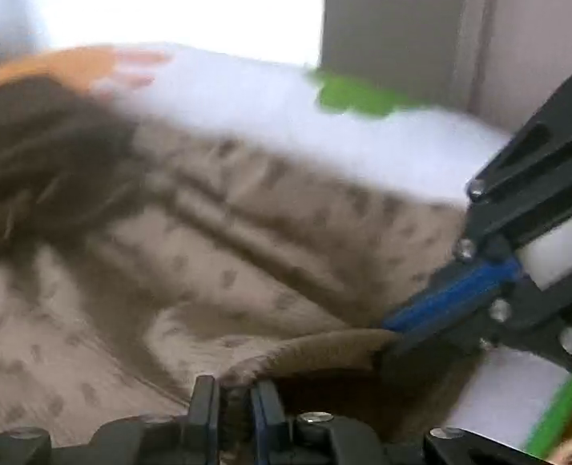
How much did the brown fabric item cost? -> I can't tell from the photo.
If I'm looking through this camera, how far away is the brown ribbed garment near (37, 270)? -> ~28.3 cm
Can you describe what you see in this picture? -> A piece of brown cloth with darker spots lies crumpled on a white surface with colored patches, with black gripper parts at the right and bottom edges and a fold of the cloth raised near them.
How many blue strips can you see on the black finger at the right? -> One.
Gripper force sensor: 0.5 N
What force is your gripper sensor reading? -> 0.5 N.
